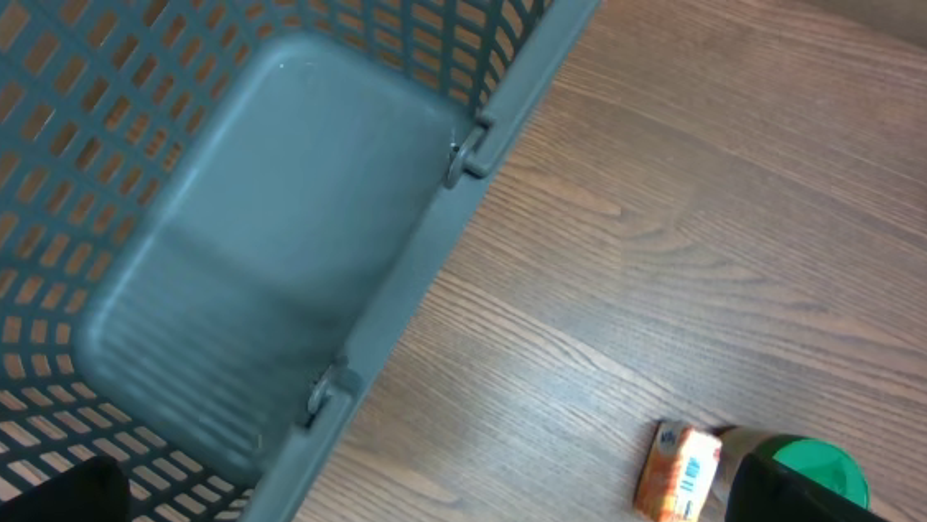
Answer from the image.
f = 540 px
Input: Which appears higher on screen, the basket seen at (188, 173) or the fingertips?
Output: The basket seen at (188, 173) is higher in the picture.
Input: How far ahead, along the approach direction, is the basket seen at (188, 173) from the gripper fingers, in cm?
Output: Still 39.3 cm.
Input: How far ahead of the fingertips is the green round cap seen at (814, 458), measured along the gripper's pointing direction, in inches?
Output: Roughly 7.7 in ahead of the tips.
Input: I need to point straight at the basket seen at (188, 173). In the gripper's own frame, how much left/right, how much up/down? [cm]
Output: To line the gripper up with the basket seen at (188, 173) in its own frame, it should move 19.5 cm to the left and 3.5 cm down.
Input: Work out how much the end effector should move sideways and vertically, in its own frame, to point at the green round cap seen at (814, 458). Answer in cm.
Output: It's 26.5 cm to the right and 17.6 cm down.
